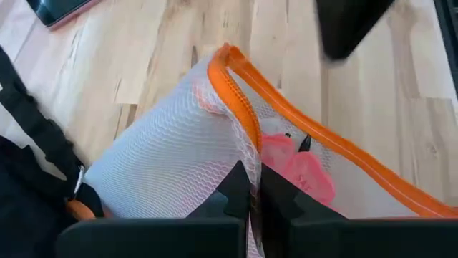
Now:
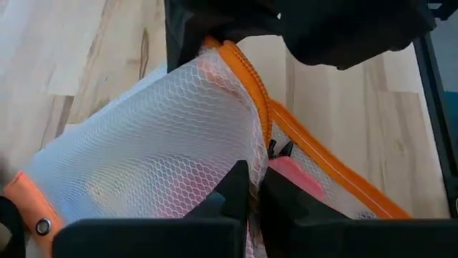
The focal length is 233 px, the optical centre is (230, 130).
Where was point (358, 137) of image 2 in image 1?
[389, 140]
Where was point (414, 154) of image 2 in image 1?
[447, 156]
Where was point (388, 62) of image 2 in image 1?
[419, 70]
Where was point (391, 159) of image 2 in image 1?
[423, 160]
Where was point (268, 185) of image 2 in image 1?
on the gripper
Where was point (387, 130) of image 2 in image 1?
[419, 133]
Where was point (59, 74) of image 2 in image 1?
[125, 86]
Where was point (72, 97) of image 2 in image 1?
[136, 105]
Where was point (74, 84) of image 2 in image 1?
[137, 95]
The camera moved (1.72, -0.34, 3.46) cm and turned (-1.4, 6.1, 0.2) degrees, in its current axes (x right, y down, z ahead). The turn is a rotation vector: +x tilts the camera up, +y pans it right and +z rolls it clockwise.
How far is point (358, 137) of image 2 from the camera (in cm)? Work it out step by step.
Match in image 1: (389, 140)
Lens distortion: small
Without the rotation = (389, 140) rotated by (1.4, -6.1, -0.2) degrees = (355, 133)
Disparity in y = 133 - 137 = -4 px, too small to triangulate
Estimated depth ~ 22.3 cm
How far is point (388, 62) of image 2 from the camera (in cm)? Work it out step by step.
Match in image 1: (419, 70)
Lens distortion: small
Without the rotation = (419, 70) rotated by (1.4, -6.1, -0.2) degrees = (382, 68)
Disparity in x = 382 - 388 = -6 px, too small to triangulate
Estimated depth ~ 25.0 cm
